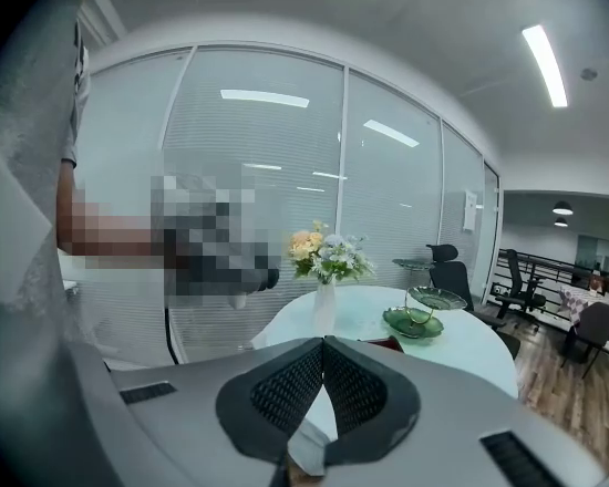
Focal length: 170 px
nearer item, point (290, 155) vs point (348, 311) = point (348, 311)
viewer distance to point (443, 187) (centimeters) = 129.6
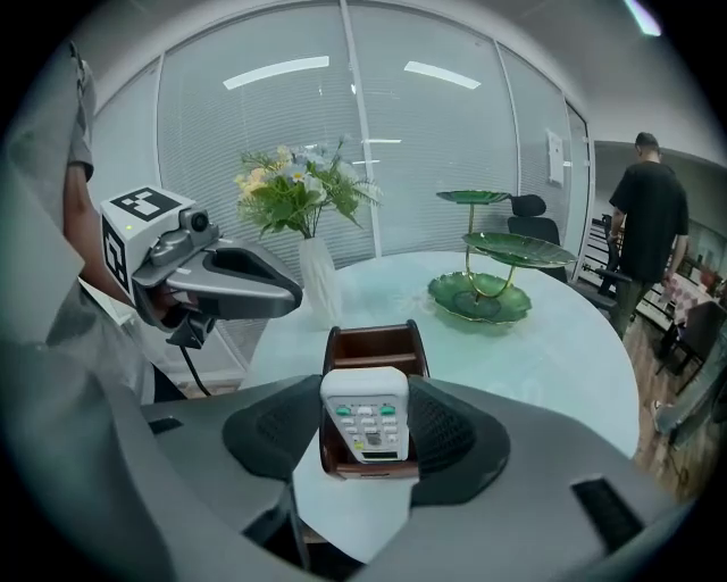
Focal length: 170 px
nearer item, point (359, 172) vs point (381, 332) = point (381, 332)
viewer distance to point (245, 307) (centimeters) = 11.0
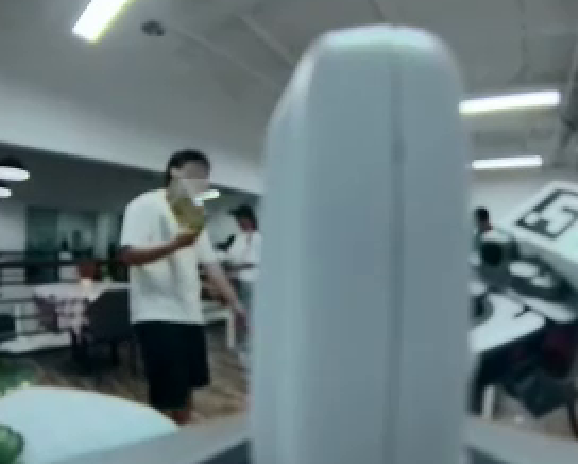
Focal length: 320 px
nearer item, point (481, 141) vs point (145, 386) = point (145, 386)
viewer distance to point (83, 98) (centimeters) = 332.9
